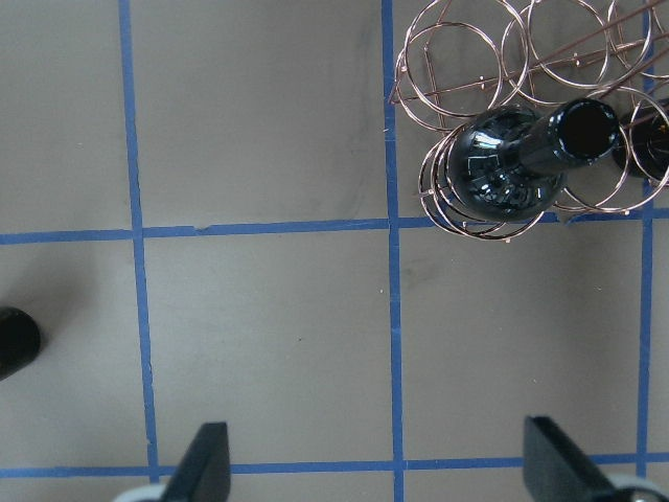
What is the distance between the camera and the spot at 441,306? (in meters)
0.461 m

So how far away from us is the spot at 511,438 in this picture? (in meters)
0.471 m

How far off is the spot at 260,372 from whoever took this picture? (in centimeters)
47.1 cm

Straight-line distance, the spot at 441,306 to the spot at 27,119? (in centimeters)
43.0 cm

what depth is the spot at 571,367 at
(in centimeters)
46.4 cm

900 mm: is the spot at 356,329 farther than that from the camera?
no

